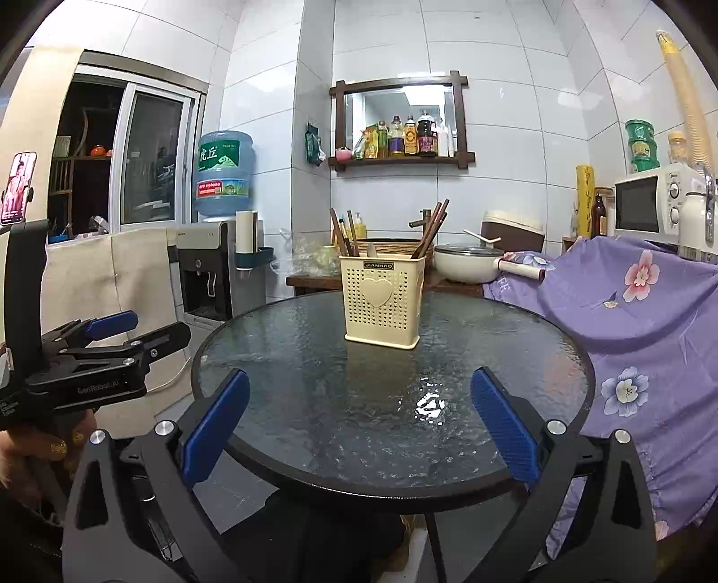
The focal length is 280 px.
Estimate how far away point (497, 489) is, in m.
0.174
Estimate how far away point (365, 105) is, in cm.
132.4
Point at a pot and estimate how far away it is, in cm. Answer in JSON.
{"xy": [460, 264], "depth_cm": 93.7}
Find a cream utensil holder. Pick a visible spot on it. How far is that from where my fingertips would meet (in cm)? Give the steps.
Where the fingertips would meet: at (361, 365), depth ≈ 12.9 cm
Cream utensil holder: at (382, 288), depth ≈ 46.1 cm
Ahead = object depth - fingertip depth = 46.1 - 12.9 = 33.2 cm
Right of the fingertips ≈ 3.8 cm
Down from the fingertips ≈ -3.8 cm
Straight-line distance = √(ahead² + right² + down²) = √(33.2² + 3.8² + (-3.8)²) = 33.6 cm
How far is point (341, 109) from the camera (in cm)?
133.7
